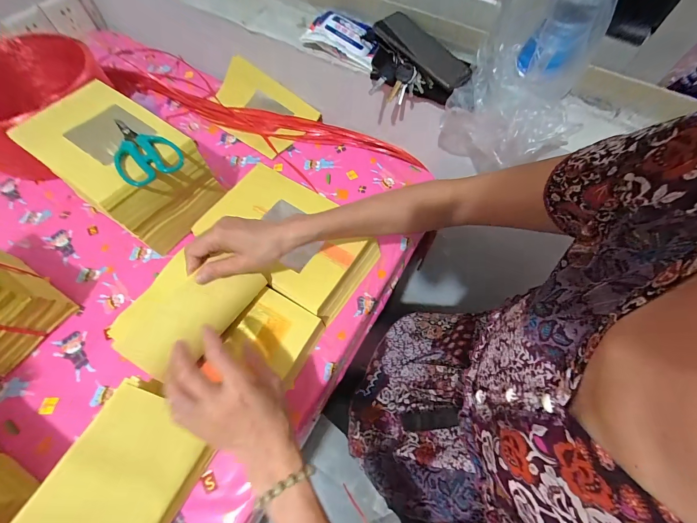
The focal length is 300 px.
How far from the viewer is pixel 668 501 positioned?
142 mm

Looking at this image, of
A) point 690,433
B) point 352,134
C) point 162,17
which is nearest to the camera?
point 690,433

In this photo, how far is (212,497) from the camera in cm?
36.7

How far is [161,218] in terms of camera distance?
48.5 cm

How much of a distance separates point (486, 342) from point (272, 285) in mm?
287

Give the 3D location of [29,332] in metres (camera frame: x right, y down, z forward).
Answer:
(-0.435, 0.096, 0.416)

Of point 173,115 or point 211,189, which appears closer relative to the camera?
point 211,189

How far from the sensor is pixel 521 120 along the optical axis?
1.365 feet

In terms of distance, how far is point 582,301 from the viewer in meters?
0.235

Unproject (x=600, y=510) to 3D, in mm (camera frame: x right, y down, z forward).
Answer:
(143, 141, 172)

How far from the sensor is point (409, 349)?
2.009ft

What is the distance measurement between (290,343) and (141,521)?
0.739ft

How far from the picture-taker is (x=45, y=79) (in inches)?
25.20

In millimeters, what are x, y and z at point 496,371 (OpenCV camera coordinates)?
(154, 114, 315)

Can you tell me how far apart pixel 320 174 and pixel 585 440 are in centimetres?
54.7

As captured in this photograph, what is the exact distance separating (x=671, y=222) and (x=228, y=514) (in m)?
0.513

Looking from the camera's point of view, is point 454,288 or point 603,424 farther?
point 454,288

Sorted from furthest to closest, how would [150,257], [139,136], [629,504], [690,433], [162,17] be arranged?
[162,17], [150,257], [139,136], [629,504], [690,433]

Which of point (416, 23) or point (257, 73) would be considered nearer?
point (416, 23)

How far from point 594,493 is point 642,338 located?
0.313 feet

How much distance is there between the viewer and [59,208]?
55.8 cm

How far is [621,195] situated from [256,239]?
334mm

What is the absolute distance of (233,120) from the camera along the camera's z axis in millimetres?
658
